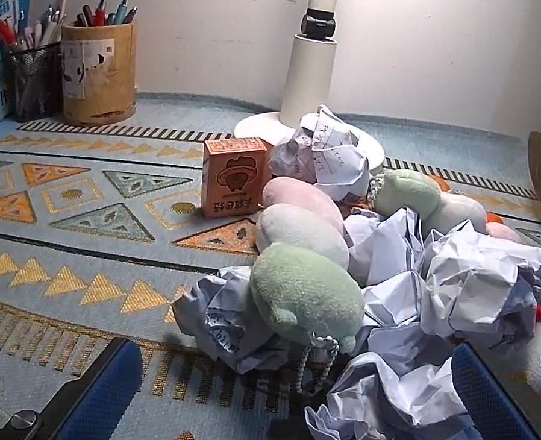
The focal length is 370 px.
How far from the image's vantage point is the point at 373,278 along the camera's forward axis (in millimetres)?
192

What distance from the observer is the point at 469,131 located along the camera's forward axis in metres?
0.453

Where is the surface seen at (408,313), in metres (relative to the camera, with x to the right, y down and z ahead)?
(0.062, 0.042, 0.154)

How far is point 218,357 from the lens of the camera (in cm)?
15.4

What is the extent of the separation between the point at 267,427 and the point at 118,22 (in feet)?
1.383

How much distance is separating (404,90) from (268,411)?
1.383ft

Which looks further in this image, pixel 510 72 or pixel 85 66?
pixel 510 72

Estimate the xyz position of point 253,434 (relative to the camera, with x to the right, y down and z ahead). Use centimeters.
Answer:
(-0.8, 9.3, 14.2)

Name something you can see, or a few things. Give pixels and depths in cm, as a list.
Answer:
- pen cup (100, 73): 36.8 cm
- orange box (235, 176): 25.5 cm

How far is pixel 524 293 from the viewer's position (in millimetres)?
121

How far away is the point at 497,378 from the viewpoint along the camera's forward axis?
77mm

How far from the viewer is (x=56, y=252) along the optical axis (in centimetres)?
22.1

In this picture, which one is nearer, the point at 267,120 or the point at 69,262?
the point at 69,262

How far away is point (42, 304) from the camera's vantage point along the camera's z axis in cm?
18.4

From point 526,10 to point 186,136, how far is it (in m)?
0.472

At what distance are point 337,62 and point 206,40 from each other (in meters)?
0.168

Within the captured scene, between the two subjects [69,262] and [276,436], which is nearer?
[276,436]

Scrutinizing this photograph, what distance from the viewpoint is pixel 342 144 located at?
0.230 meters
